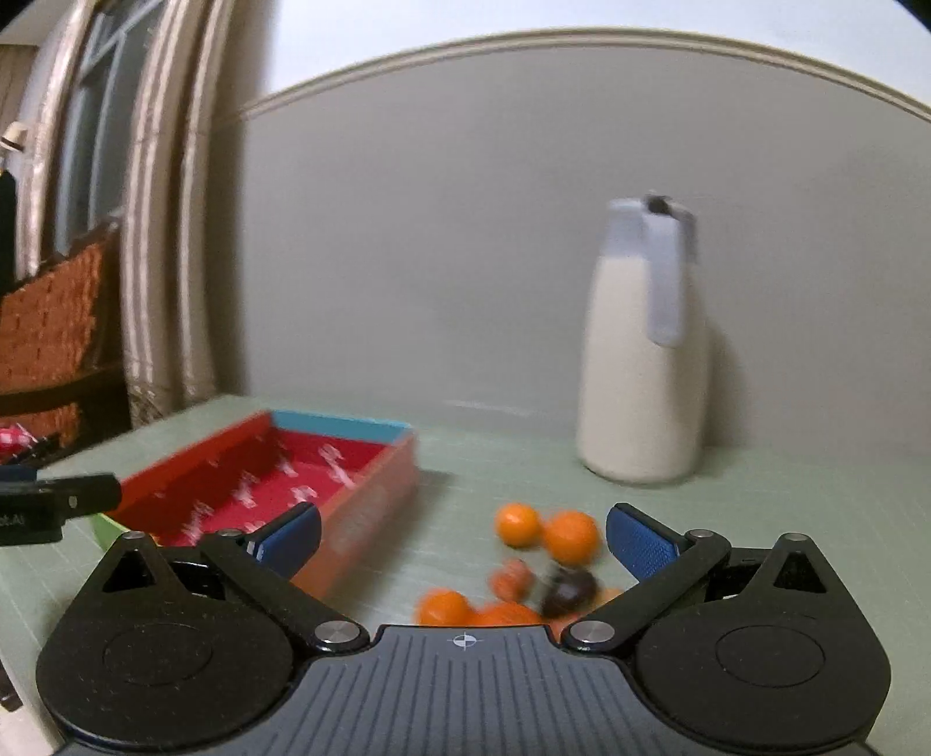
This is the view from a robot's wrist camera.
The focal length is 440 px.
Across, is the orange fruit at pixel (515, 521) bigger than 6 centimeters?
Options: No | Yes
No
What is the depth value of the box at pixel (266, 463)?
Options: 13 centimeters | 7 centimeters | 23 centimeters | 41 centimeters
41 centimeters
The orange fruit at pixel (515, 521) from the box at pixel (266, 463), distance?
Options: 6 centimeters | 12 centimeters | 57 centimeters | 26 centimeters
26 centimeters
